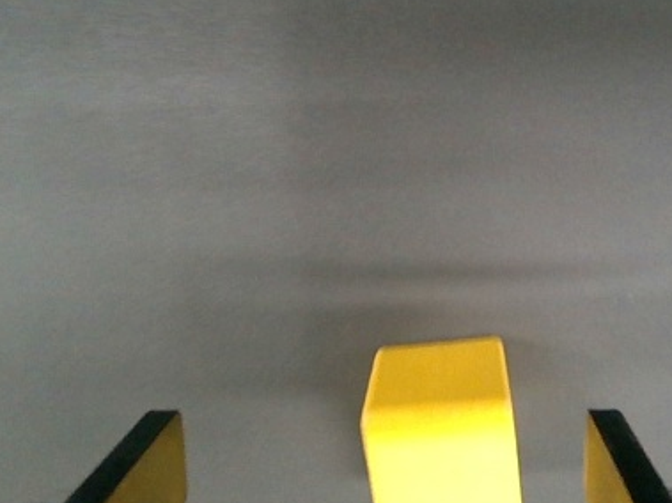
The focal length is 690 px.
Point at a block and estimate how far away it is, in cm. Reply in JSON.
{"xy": [444, 463], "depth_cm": 22.7}
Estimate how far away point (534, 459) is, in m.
0.282
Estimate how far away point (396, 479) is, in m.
0.228
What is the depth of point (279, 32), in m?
0.248
